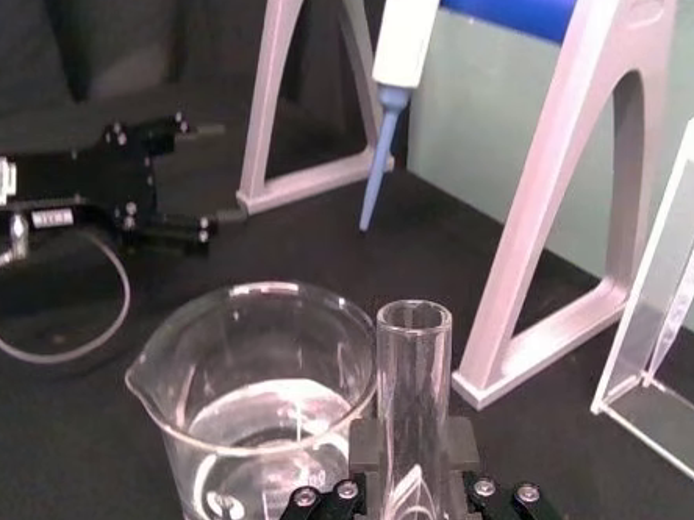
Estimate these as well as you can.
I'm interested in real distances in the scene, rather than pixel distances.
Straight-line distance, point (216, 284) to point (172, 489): eighteen centimetres.
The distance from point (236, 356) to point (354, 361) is six centimetres.
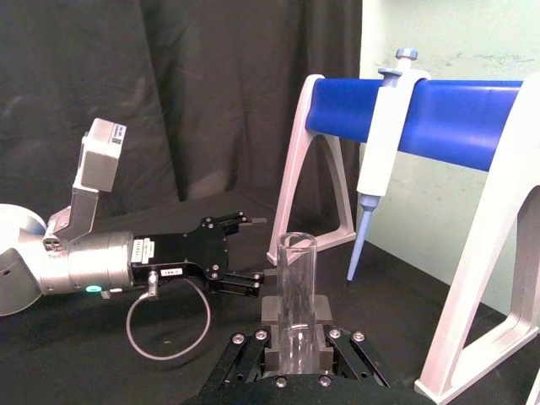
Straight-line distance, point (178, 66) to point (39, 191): thirty-seven centimetres.
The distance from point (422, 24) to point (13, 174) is eighty-six centimetres.
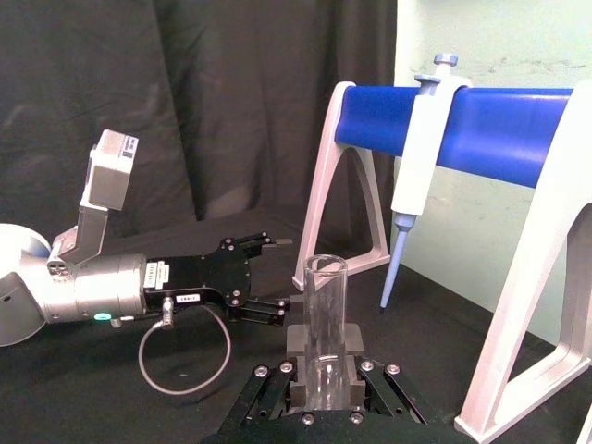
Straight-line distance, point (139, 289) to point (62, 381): sixteen centimetres.
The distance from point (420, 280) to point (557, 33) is forty-four centimetres.
